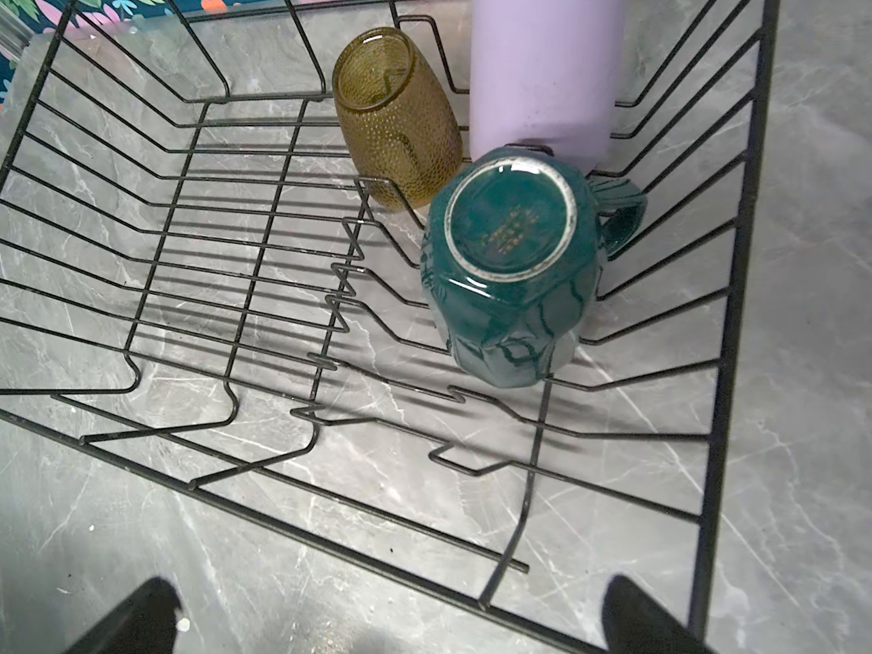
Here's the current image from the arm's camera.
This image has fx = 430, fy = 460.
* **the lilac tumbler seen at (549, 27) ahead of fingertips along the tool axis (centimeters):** 13.1
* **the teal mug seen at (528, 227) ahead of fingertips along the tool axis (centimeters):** 9.5
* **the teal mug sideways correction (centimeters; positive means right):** +5.3
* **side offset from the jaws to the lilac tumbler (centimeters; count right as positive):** +6.3
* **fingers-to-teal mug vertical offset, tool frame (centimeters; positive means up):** +5.5
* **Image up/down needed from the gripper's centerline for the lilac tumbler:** up
